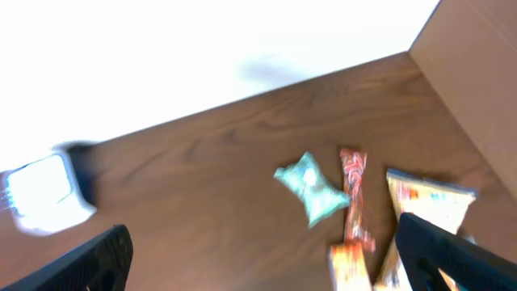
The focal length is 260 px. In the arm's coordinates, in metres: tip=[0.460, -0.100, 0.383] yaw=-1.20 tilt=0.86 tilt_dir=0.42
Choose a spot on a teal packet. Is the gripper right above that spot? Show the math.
Teal packet: at (302, 178)
Spot straight below the gripper: (268, 260)
Gap right in the image ≈ 0.062 m
Gap up in the image ≈ 0.136 m
Image right, in the arm's axes = (cos(yaw), sin(yaw)) = (cos(-1.20), sin(-1.20)) = (0.362, -0.932)
Image up, in the arm's axes = (-sin(yaw), cos(yaw)) = (0.932, 0.362)
Move = gap right × image right + gap up × image up = 0.062 × (0.362, -0.932) + 0.136 × (0.932, 0.362) = (0.149, -0.009) m
Goal = tip + move = (0.460, -0.100) + (0.149, -0.009) = (0.609, -0.109) m
Length of the move = √(0.149² + (-0.009)²) = 0.149 m
Lined up (within 0.02 m)? 0.149 ≥ 0.02, so no
